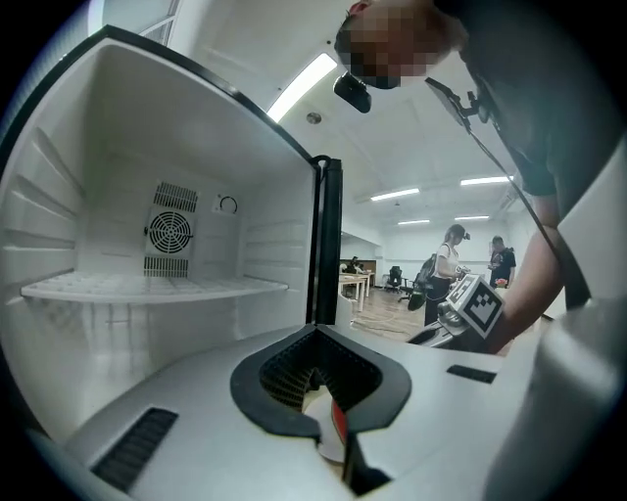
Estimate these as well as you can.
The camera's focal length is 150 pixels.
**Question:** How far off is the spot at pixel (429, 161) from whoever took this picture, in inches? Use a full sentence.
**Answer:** The distance from the camera to the spot at pixel (429, 161) is 95.8 in.

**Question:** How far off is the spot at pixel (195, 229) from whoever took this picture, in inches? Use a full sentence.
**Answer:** The distance from the camera to the spot at pixel (195, 229) is 10.6 in.

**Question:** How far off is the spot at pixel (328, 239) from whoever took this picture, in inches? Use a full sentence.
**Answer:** The distance from the camera to the spot at pixel (328, 239) is 10.6 in.

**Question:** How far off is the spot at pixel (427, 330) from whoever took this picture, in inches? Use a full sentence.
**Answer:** The distance from the camera to the spot at pixel (427, 330) is 8.4 in.

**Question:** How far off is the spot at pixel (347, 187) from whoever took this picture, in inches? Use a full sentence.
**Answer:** The distance from the camera to the spot at pixel (347, 187) is 151.9 in.

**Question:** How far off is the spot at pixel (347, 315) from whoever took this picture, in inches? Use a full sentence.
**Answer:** The distance from the camera to the spot at pixel (347, 315) is 11.9 in.

